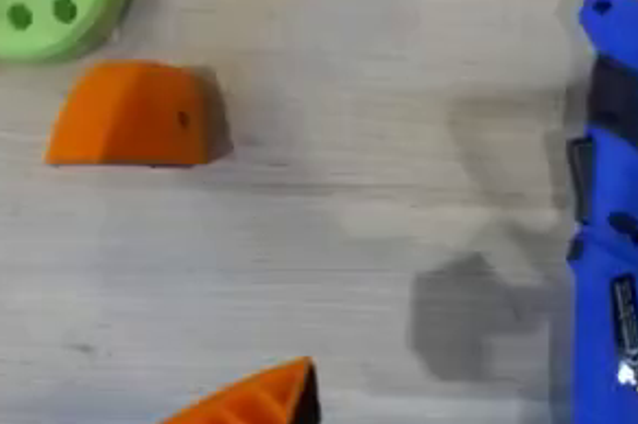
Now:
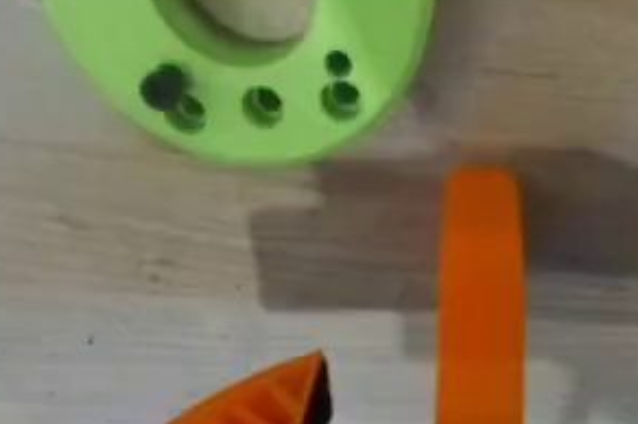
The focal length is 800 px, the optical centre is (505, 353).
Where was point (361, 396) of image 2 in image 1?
[114, 264]
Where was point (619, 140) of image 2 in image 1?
[261, 52]
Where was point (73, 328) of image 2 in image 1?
out of view
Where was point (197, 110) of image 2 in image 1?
out of view
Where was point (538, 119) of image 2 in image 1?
[207, 40]
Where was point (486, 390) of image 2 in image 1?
[87, 114]
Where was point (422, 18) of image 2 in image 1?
out of view
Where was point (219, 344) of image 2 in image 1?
[15, 220]
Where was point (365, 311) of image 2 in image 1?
[112, 189]
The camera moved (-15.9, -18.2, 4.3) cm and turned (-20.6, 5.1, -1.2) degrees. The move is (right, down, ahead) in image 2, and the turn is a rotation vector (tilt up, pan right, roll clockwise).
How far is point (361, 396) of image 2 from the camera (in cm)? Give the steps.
Match in image 1: (114, 264)
Lens distortion: small
With the camera's turn undone = (114, 264) rotated by (20.6, -5.1, 1.2) degrees = (-28, -79)
Parallax in y = -79 − 396 = -475 px
Pixels from centre = -79 − 353 = -432 px
Depth = (focal length × move down − pixels from centre × move ahead) / parallax = (800 × (-18.2) − (-432) × 4.3) / (-475) = (-14560 − (-1857.6)) / (-475) = -12702.4 / (-475) = 26.7 cm
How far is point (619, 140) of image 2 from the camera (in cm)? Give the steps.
Match in image 1: (261, 52)
Lens distortion: small
With the camera's turn undone = (261, 52) rotated by (20.6, -5.1, 1.2) degrees = (118, -378)
Parallax in y = -378 − 140 = -518 px
Pixels from centre = -378 − 353 = -731 px
Depth = (focal length × move down − pixels from centre × move ahead) / parallax = (800 × (-18.2) − (-731) × 4.3) / (-518) = (-14560 − (-3143.3)) / (-518) = -11416.7 / (-518) = 22.0 cm
